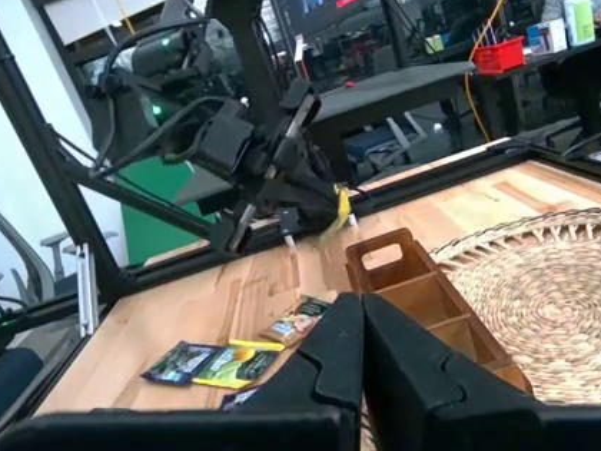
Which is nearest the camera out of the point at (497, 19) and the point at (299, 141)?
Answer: The point at (299, 141)
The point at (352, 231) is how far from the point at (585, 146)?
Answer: 349 mm
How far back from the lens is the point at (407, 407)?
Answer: 68 mm
